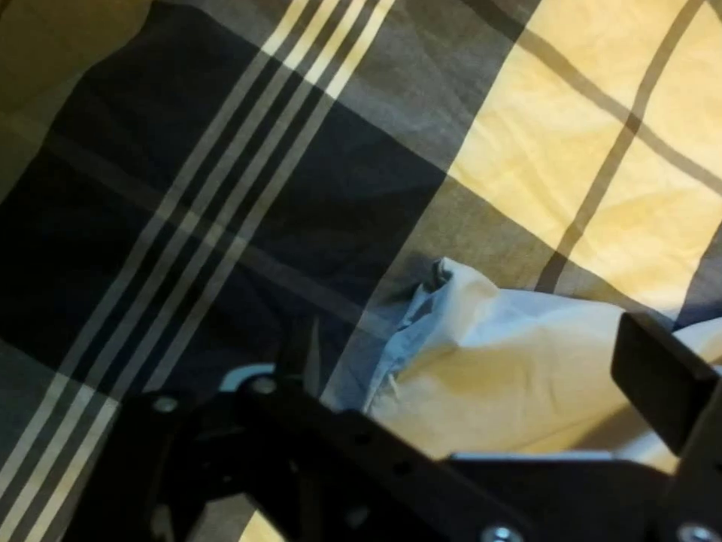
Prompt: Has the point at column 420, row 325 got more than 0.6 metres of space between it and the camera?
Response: No

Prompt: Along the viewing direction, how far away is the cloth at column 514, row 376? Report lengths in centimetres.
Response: 23.4

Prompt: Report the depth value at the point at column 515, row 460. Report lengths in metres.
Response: 0.096

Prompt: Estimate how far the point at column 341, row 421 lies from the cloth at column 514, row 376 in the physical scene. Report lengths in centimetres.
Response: 15.5

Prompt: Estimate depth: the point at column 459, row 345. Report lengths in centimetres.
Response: 22.4

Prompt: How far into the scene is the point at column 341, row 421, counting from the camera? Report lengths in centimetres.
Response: 9.5

